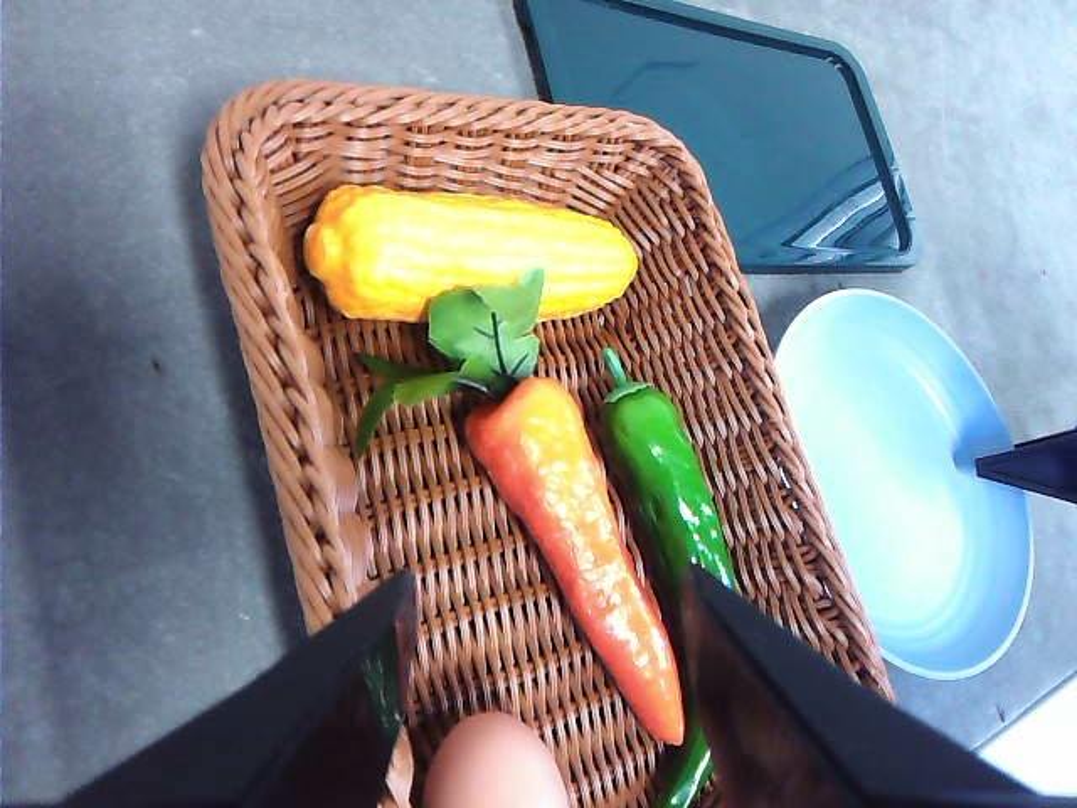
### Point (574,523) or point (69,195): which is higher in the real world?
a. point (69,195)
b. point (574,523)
b

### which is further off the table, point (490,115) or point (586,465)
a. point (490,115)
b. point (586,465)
a

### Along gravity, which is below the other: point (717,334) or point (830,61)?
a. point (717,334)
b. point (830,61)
b

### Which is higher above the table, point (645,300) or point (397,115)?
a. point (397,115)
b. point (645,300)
a

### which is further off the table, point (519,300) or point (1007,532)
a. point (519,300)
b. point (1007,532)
a

